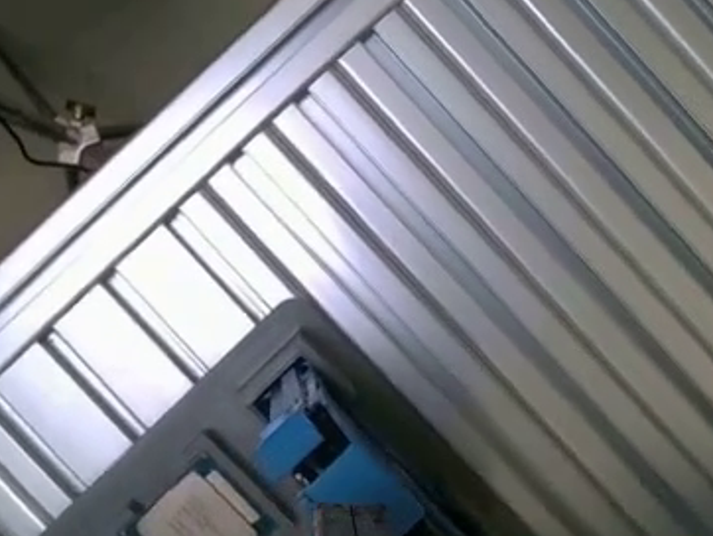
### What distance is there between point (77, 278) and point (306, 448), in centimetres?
19.7 cm

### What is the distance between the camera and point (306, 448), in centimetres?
18.7 cm

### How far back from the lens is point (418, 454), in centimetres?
35.4 cm

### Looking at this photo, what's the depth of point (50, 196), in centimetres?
114.9 cm

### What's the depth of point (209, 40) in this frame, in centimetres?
115.1 cm

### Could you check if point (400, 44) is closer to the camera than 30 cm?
No

